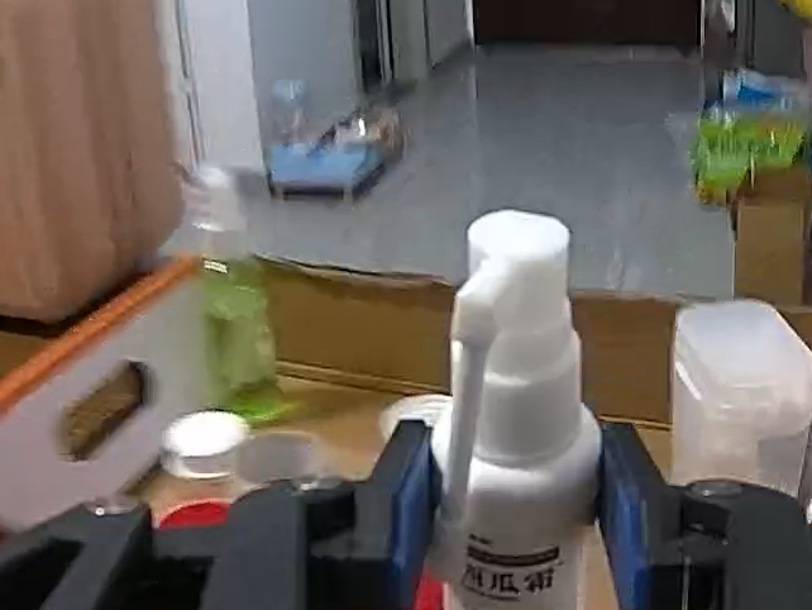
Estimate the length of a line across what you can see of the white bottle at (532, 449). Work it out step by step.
Actual size ≈ 2.2 cm
Opposite edges: (434, 449), (598, 449)
Apparent size = 598 − 434 = 164 px
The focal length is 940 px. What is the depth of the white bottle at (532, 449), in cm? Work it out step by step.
Distance = focal length × actual size ÷ apparent size = 940 × 2.2 ÷ 164 = 12.6 cm
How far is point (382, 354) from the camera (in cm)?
46.8
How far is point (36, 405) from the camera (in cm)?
35.3
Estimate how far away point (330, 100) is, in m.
3.396
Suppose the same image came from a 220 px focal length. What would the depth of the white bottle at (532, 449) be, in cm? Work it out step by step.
Distance = focal length × actual size ÷ apparent size = 220 × 2.2 ÷ 164 = 3.0 cm
